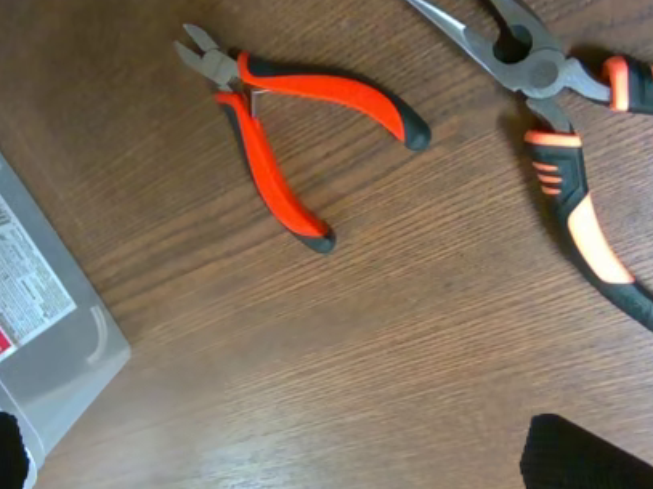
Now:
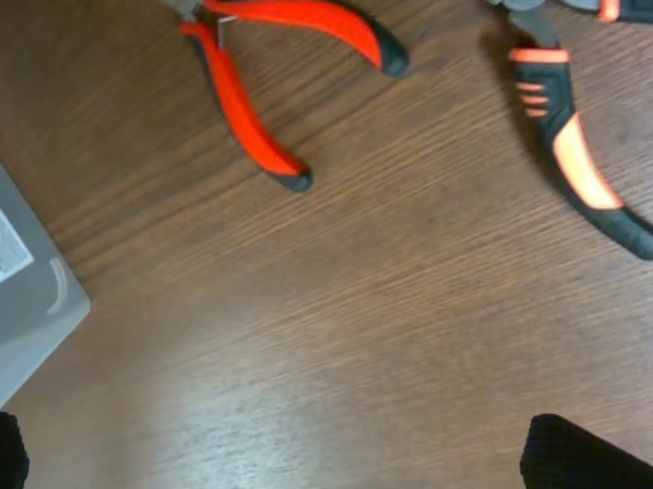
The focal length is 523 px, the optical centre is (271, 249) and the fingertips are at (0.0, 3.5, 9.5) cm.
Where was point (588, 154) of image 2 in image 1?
[600, 231]
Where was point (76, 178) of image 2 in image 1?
[107, 228]
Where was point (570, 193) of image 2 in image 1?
[583, 266]
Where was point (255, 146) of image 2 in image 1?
[280, 207]
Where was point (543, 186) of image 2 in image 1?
[556, 257]
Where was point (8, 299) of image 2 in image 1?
[53, 345]
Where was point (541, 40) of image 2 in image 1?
[556, 125]
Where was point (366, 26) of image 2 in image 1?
[391, 103]
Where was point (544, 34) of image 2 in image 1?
[559, 119]
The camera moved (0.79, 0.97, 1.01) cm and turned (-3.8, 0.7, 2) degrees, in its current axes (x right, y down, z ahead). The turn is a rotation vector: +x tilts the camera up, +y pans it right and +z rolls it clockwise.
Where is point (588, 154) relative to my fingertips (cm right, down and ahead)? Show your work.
Match in image 1: (600, 231)
Lens distortion: small
Without the rotation = (600, 231) rotated by (3.8, -0.7, -2) degrees = (591, 185)
Disparity in y = 185 - 154 = 31 px
Pixels from centre = 185 - 249 = -64 px
Depth = (focal length * move down - pixels from centre * move ahead) / disparity = (523 * 0.97 - (-64) * 1.01) / 31 = (507.31 - (-64.64)) / 31 = 571.95 / 31 = 18.5 cm
Right of the camera = (x - centre x) * depth / focal length = (588 - 271) * 18.5 / 523 = 11.2 cm
Down from the camera = (y - centre y) * depth / focal length = (154 - 249) * 18.5 / 523 = -3.4 cm
From the fingertips = (right, down, depth) - fingertips = (11.2, -3.4, 18.5) - (0.0, 3.5, 9.5) = (11.2, -6.9, 9.0) cm
Would the fingertips close on that exact spot? no
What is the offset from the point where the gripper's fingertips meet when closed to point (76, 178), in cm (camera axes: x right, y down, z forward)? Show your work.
Match in image 1: (107, 228)
Lens distortion: small
Without the rotation = (107, 228) rotated by (3.8, -0.7, -2) degrees = (98, 199)
Disparity in x = 98 - 76 = 22 px
Pixels from centre = 98 - 271 = -173 px
Depth = (focal length * move right - pixels from centre * move ahead) / disparity = (523 * 0.79 - (-173) * 1.01) / 22 = (413.17 - (-174.73)) / 22 = 587.9 / 22 = 26.7 cm
Right of the camera = (x - centre x) * depth / focal length = (76 - 271) * 26.7 / 523 = -10.0 cm
Down from the camera = (y - centre y) * depth / focal length = (178 - 249) * 26.7 / 523 = -3.6 cm
From the fingertips = (right, down, depth) - fingertips = (-10.0, -3.6, 26.7) - (0.0, 3.5, 9.5) = (-10.0, -7.1, 17.2) cm
Would the fingertips close on that exact spot? no
